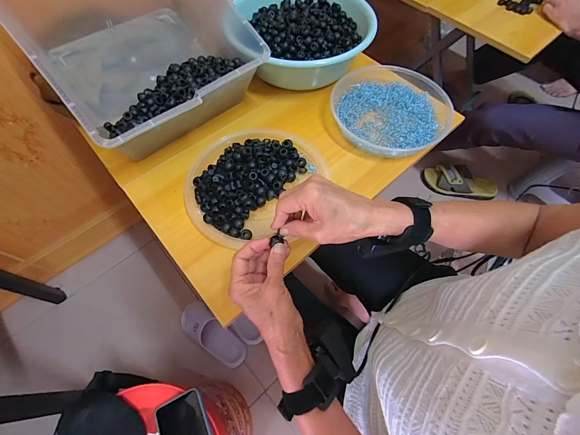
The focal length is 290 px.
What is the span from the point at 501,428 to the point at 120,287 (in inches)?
40.13

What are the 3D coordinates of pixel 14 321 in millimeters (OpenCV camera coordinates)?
(-799, 299, 870)

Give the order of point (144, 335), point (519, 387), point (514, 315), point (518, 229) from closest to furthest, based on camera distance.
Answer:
point (519, 387), point (514, 315), point (518, 229), point (144, 335)

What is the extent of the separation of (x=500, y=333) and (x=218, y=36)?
0.61m

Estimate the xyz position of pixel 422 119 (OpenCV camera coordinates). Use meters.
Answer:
(0.259, -0.191, 0.547)

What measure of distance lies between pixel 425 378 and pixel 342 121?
450mm

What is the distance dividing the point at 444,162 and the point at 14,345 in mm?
1588

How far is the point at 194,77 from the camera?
516 mm

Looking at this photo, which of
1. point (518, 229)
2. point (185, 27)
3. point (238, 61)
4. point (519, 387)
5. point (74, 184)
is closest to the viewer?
point (519, 387)

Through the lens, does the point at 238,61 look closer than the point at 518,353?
No

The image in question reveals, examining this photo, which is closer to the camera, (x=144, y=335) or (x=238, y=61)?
(x=238, y=61)

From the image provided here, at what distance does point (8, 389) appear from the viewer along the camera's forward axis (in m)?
0.80

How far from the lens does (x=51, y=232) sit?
2.687ft

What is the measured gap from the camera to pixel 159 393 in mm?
494

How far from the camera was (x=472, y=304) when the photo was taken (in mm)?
241

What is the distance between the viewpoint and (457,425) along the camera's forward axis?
17.7 centimetres

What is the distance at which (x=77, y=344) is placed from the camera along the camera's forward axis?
855 mm

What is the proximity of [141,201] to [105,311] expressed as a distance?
60.9 cm

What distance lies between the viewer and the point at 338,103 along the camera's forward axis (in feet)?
1.88

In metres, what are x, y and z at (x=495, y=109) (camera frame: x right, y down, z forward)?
(0.573, -0.300, 0.772)

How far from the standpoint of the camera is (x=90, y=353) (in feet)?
2.77

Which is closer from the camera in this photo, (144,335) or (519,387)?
(519,387)

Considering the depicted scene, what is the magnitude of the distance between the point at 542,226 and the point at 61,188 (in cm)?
96.1
